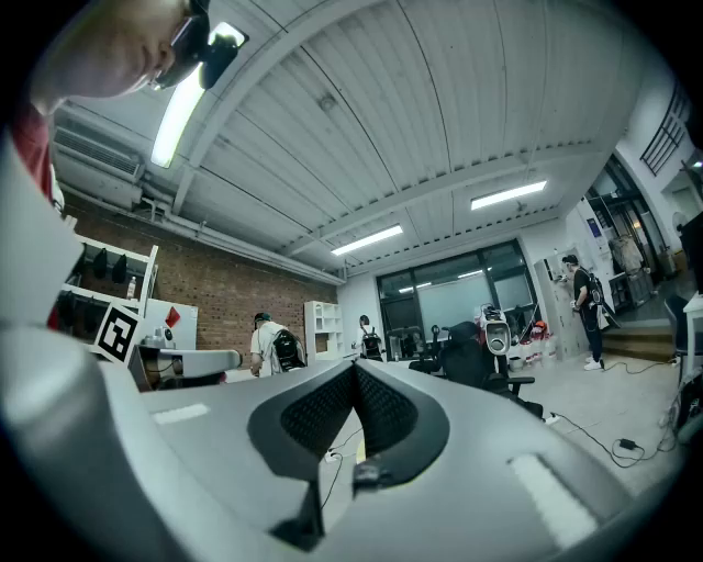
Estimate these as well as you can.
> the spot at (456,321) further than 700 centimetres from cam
no
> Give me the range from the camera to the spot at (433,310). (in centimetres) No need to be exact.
roughly 351 centimetres
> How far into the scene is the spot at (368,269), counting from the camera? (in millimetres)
roughly 4127 millimetres
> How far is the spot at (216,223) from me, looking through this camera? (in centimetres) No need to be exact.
roughly 203 centimetres
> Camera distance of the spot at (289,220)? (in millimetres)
roughly 2299 millimetres
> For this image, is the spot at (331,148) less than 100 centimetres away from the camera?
no
